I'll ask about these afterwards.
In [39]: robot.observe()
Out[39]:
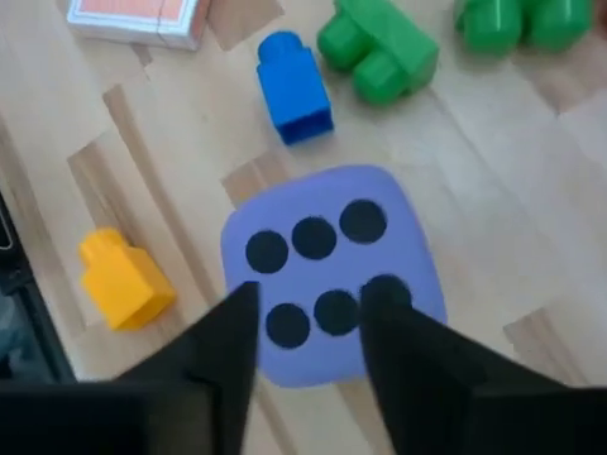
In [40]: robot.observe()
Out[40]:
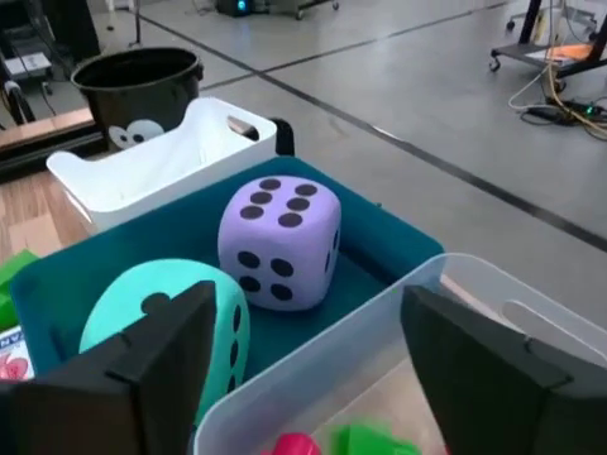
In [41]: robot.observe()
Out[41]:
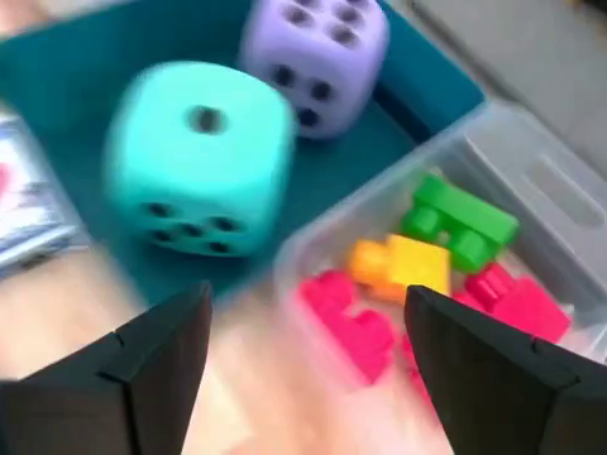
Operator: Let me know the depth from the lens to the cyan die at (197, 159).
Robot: Roughly 18.5 cm from the viewpoint.
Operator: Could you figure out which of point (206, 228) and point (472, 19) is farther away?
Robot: Point (472, 19) is deeper.
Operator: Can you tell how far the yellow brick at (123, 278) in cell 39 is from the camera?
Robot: Roughly 21.7 cm from the viewpoint.
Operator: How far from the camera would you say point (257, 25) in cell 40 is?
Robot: Approximately 420.6 cm.
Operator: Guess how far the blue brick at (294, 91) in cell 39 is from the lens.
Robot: It's about 21.9 cm away.
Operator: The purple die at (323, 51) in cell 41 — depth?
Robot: Maybe 23.8 cm.
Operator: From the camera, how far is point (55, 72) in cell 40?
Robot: Around 323.0 cm.
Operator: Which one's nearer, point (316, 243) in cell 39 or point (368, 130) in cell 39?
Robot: point (316, 243) in cell 39
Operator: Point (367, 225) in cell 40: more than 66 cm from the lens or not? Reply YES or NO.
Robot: NO
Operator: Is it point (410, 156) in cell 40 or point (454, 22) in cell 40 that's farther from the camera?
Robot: Probably point (454, 22) in cell 40.
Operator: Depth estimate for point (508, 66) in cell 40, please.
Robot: It's 302.6 cm away.
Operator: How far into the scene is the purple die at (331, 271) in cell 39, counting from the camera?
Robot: Looks like 15.3 cm.
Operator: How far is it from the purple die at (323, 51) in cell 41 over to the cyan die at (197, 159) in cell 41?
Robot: Somewhere around 10.6 cm.
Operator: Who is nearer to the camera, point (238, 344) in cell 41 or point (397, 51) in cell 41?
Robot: The closer one is point (238, 344) in cell 41.
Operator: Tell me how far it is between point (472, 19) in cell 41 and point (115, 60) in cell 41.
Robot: 200.5 cm or so.
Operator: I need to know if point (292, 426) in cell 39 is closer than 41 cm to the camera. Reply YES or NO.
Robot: YES
